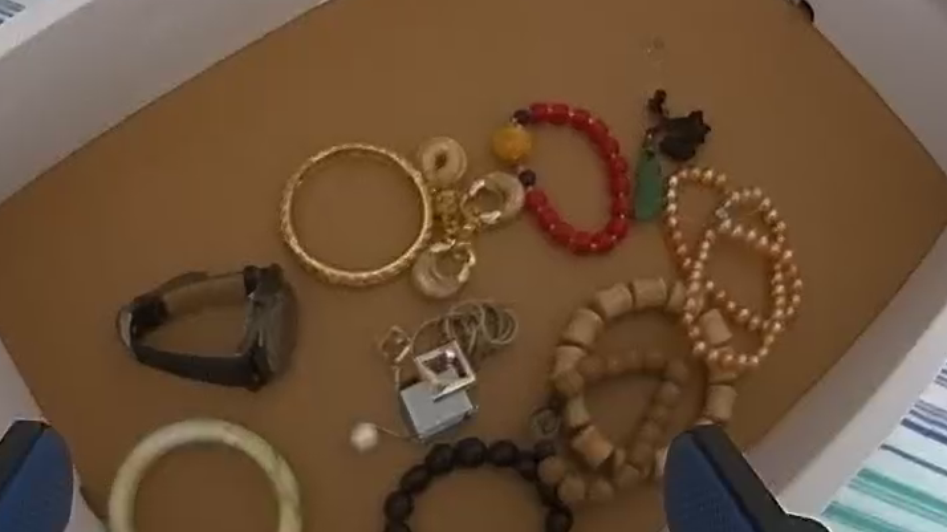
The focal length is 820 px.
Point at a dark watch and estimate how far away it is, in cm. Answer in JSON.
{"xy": [263, 353], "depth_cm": 30.6}
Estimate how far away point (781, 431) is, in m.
0.301
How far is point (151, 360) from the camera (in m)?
0.318
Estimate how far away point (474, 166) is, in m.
0.371
